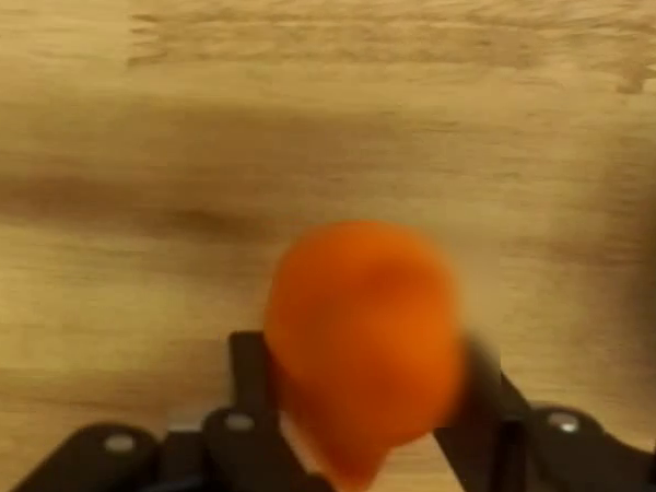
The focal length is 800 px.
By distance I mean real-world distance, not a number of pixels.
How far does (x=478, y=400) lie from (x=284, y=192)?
83 millimetres

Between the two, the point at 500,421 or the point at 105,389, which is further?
the point at 105,389

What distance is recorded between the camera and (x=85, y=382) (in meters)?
0.205

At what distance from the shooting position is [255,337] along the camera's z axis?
15.9cm

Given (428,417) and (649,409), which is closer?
(428,417)

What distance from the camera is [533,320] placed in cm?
22.7

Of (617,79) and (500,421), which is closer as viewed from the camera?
(500,421)

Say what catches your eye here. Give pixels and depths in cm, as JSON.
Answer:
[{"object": "orange rubber duck", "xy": [366, 341], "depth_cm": 15.4}]

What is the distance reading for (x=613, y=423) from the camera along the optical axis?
237 millimetres

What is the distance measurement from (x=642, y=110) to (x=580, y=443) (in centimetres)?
12.3

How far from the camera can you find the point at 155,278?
204 millimetres

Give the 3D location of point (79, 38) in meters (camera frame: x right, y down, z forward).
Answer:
(-0.060, -0.050, 0.190)

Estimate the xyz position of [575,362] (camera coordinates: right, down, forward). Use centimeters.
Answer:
(6.7, 3.2, 23.1)

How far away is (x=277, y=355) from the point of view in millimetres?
158

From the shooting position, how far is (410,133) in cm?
21.1

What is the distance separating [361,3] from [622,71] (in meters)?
0.069

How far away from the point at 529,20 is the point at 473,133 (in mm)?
30

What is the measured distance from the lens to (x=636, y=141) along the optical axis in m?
0.223
